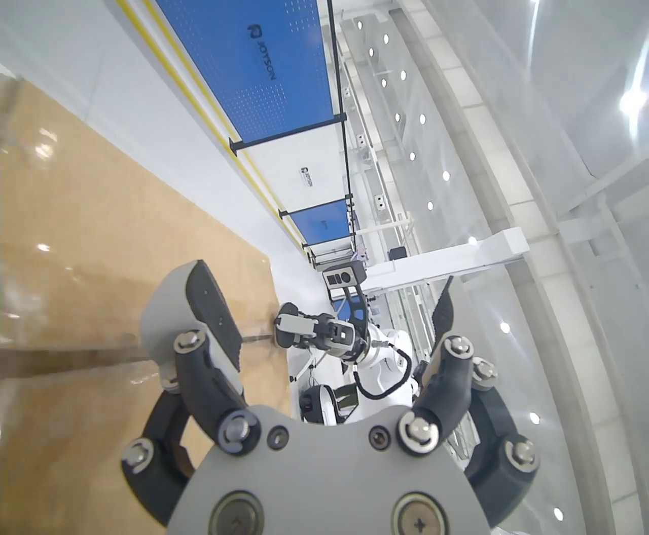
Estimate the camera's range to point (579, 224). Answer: Roughly 15.1 ft from the viewpoint.
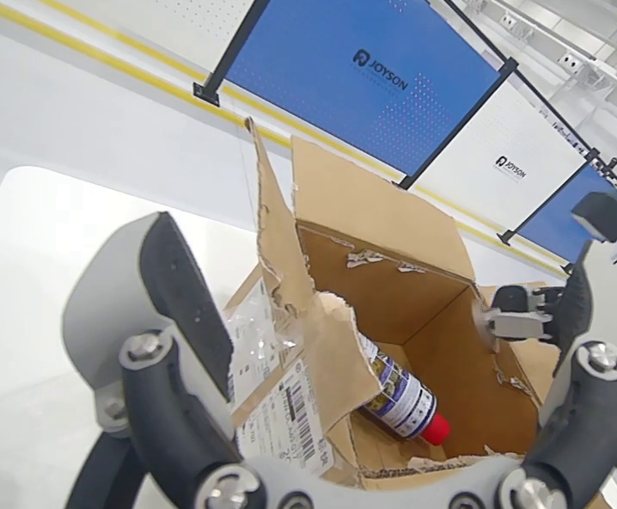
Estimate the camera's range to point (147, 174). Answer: Roughly 5.1 ft from the viewpoint.
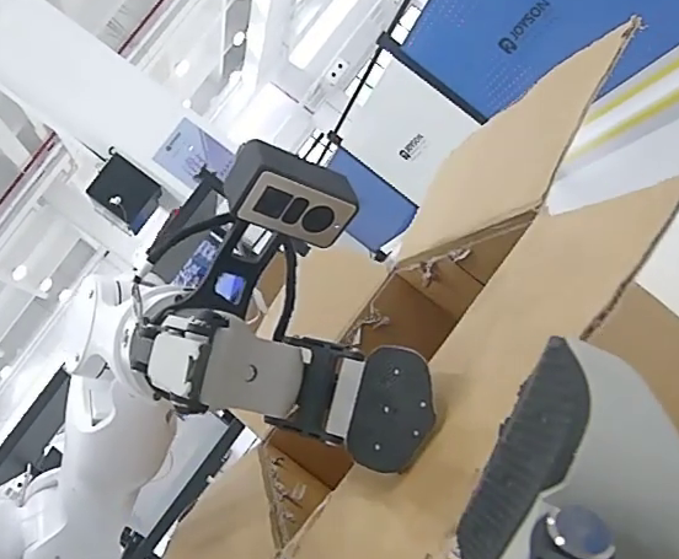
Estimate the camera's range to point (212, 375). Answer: Roughly 0.9 ft from the viewpoint.
